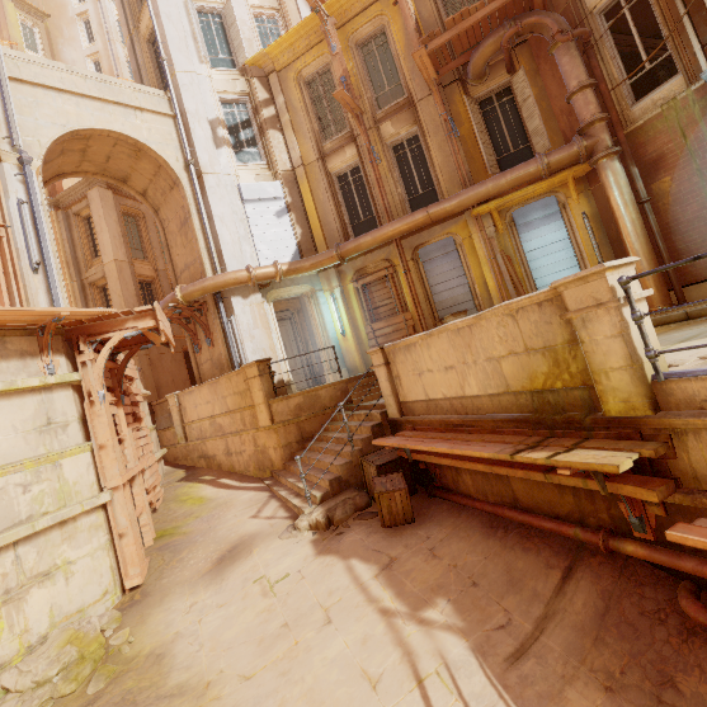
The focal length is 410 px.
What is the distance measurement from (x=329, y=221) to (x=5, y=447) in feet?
37.1

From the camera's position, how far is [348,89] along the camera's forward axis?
13.0 meters

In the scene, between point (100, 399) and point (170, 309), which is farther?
point (170, 309)

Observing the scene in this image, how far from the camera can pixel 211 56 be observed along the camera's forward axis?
14.6 m

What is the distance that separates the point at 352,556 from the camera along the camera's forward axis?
6367mm

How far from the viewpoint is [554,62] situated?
429 inches

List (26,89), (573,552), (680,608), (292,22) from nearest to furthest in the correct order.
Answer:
(680,608) < (573,552) < (26,89) < (292,22)

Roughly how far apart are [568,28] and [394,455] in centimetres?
1131

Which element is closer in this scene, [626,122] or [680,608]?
[680,608]

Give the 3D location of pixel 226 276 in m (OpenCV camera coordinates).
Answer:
(-3.99, -2.44, 12.51)

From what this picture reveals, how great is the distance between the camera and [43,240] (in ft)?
29.0

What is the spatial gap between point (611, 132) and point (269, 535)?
41.0 ft

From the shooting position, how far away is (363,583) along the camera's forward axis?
19.0ft

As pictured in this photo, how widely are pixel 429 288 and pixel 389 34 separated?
8.65 meters

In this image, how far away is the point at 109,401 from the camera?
8.32 meters

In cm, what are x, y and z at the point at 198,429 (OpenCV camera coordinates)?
(-538, 261, 1406)

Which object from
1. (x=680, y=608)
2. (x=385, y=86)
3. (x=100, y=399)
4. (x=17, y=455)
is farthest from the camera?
(x=385, y=86)

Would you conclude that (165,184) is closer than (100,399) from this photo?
No

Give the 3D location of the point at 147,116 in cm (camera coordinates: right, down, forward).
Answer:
(-683, -789, 1288)

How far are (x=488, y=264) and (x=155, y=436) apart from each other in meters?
12.5

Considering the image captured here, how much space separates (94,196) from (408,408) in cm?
2005

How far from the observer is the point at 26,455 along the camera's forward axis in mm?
6329

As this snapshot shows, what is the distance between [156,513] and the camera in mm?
10489
